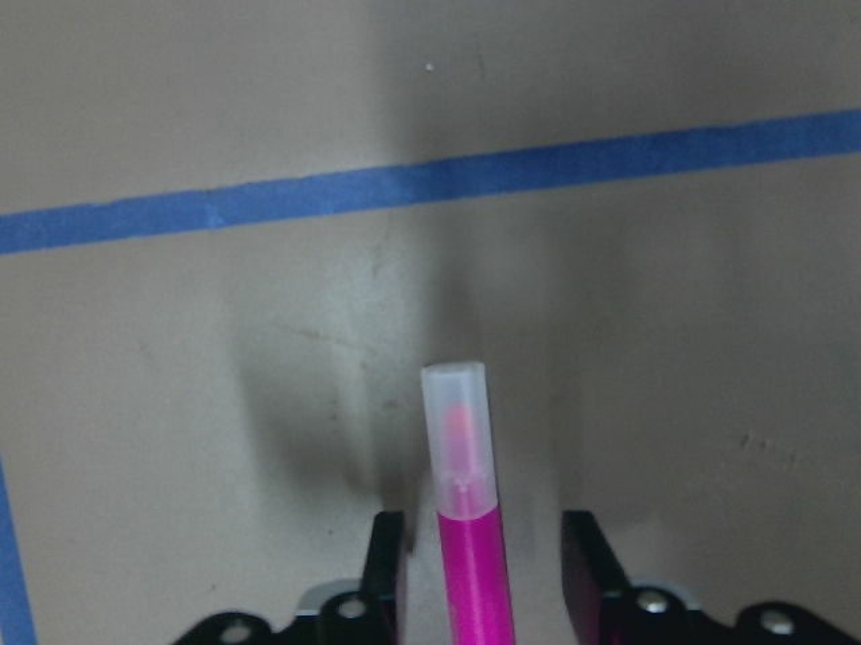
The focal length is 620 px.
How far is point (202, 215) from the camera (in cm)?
15.3
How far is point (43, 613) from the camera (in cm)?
16.7
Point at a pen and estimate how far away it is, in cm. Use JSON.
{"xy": [452, 386], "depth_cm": 14.7}
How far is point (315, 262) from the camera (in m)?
0.15
